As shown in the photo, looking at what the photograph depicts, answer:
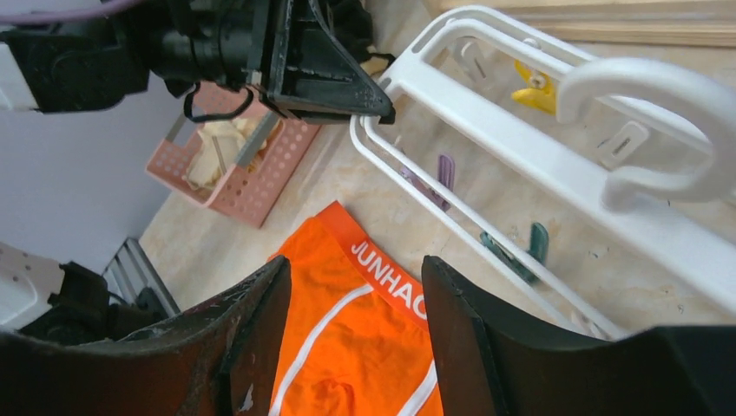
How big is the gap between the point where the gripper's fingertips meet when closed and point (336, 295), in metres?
0.210

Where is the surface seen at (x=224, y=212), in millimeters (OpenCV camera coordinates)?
(-173, 3, 451)

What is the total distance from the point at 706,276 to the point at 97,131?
0.820m

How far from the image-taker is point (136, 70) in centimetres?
27.8

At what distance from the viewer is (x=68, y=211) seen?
0.670 m

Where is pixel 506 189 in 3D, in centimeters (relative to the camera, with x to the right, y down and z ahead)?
(11.6, -1.8, 31.4)

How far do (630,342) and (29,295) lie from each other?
1.699 ft

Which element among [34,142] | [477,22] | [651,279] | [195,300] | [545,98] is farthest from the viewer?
[34,142]

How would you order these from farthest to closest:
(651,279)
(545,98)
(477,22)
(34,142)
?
1. (34,142)
2. (545,98)
3. (477,22)
4. (651,279)

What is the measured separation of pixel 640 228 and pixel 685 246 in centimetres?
1.8

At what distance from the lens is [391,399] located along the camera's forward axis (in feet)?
0.891

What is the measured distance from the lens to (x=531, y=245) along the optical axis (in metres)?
0.279

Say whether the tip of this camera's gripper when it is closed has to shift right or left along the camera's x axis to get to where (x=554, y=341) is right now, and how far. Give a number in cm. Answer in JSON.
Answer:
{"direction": "right", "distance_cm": 3.6}

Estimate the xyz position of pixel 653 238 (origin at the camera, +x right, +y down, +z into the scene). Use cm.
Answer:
(13.4, 1.3, 17.4)

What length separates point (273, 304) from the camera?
117 millimetres

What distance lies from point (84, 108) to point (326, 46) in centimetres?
19.3

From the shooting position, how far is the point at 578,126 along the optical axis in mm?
301

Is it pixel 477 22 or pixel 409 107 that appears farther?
pixel 409 107

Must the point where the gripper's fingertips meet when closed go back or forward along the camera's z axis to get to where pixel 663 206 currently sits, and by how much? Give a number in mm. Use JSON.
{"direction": "forward", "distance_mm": 27}

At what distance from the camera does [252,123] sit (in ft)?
1.881

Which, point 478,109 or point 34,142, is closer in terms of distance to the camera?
point 478,109

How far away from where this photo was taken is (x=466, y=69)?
32.6cm

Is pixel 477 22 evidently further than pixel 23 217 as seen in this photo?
No

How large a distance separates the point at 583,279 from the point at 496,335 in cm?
21.5

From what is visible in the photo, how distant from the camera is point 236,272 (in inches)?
19.06

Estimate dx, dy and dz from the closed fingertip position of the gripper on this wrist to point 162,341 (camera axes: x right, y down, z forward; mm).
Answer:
(-33, 3, -82)

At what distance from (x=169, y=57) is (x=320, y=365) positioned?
0.918ft
